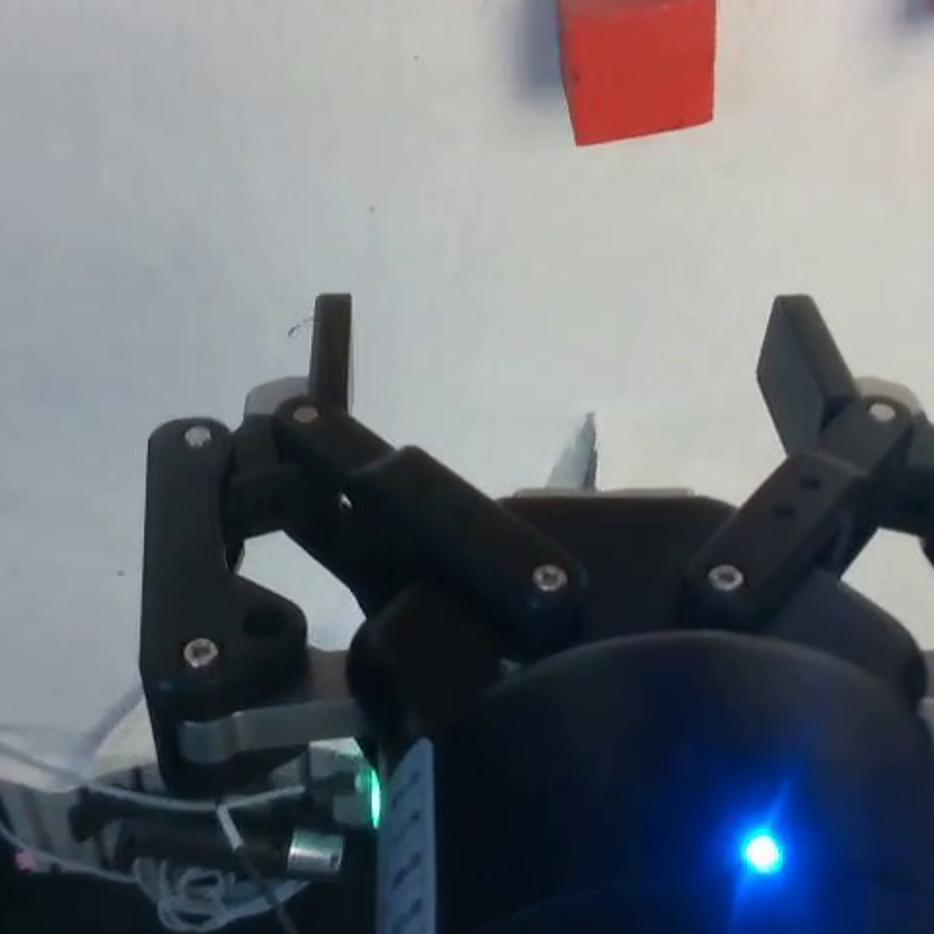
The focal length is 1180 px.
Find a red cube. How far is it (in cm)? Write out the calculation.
Pixel: (635, 57)
Opposite edges: (563, 72), (713, 72)
Span in the image = 713 - 563 = 150 px
Real span ~ 5.2 cm
Distance from the camera = focal length * real span / span in the image = 1180 * 5.2 / 150 = 40.9 cm
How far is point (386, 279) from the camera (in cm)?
54.1
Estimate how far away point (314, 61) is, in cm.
46.5
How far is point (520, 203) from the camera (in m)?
0.513
